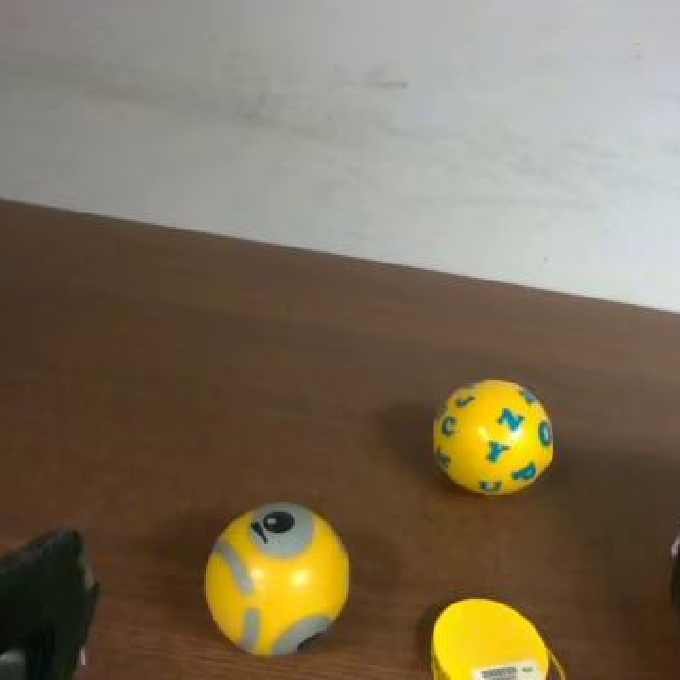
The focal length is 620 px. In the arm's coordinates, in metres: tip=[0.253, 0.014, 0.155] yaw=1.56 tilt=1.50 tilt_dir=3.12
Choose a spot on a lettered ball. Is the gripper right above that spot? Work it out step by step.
Lettered ball: pixel (492, 435)
Going straight down, the gripper lands: below the image
Gap right in the image: about 0.073 m
Gap up in the image: about 0.187 m
Image right, in the arm's axes = (cos(yaw), sin(yaw)) = (cos(1.56), sin(1.56)) = (0.011, 1.000)
Image up, in the arm's axes = (-sin(yaw), cos(yaw)) = (-1.000, 0.011)
Move = gap right * image right + gap up * image up = 0.073 * (0.011, 1.000) + 0.187 * (-1.000, 0.011) = (-0.186, 0.075) m
New position = tip + move = (0.253, 0.014) + (-0.186, 0.075) = (0.067, 0.089) m
Distance to move = sqrt((-0.186)^2 + 0.075^2) = 0.201 m
Lined up (within 0.02 m)? 0.201 >= 0.02, so no
